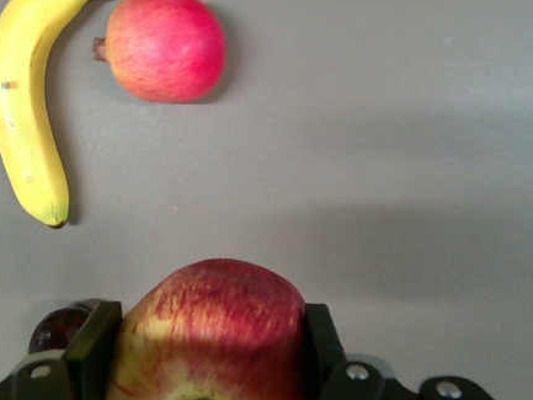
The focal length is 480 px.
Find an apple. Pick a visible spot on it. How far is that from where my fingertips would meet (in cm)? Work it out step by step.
Where the fingertips would meet: at (211, 340), depth ~ 16.4 cm
Apple: at (208, 376), depth ~ 12.6 cm
Forward = object depth - fingertip depth = 12.6 - 16.4 = -3.8 cm
Right of the fingertips ~ 0.2 cm
Down from the fingertips ~ -0.5 cm
Total distance = sqrt(forward**2 + right**2 + down**2) = sqrt((-3.8)**2 + 0.2**2 + (-0.5)**2) = 3.8 cm
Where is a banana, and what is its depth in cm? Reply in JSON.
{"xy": [42, 8], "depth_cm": 32.1}
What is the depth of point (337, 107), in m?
0.347
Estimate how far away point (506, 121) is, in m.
0.338
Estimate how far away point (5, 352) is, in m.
0.383
